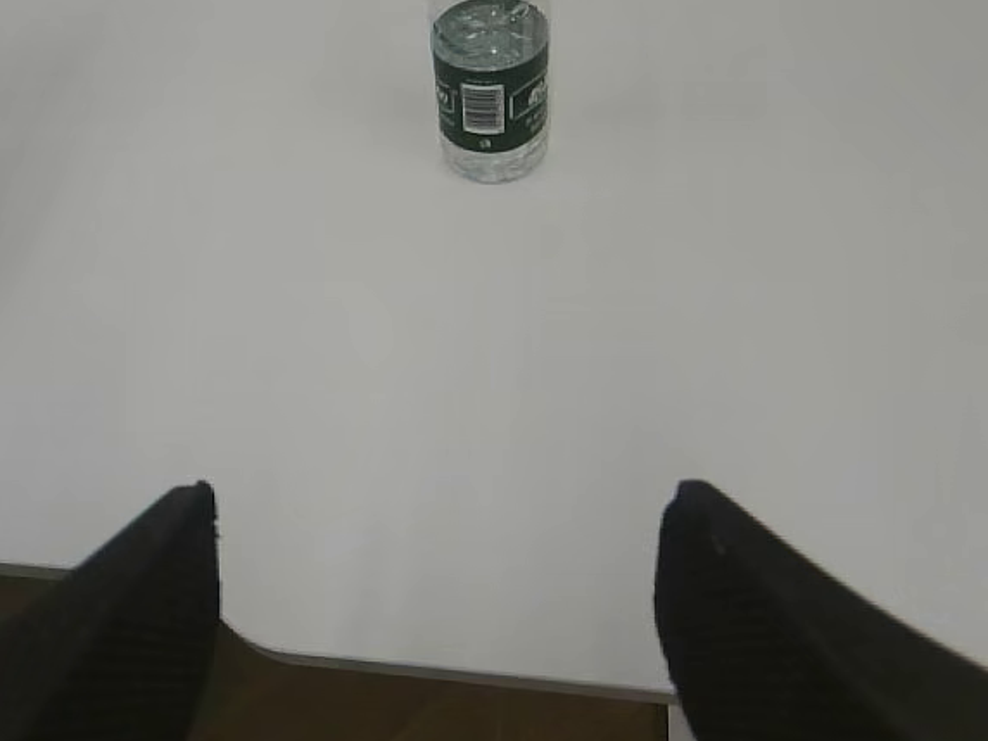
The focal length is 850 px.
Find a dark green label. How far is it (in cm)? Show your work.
Location: (491, 109)
Edges: (439, 105), (546, 97)
Apparent span = √((546 - 439)² + (105 - 97)²) = 107 px
Real span ≈ 5.6 cm
Depth = focal length × real span / apparent span = 850 × 5.6 / 107 = 44.5 cm
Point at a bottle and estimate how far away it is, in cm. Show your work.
Location: (487, 9)
Edges: (436, 66), (546, 66)
Apparent span = 546 - 436 = 110 px
Real span ≈ 5.5 cm
Depth = focal length × real span / apparent span = 850 × 5.5 / 110 = 42.5 cm
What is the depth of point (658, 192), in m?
0.462
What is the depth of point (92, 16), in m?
0.598
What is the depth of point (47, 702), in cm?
7.1
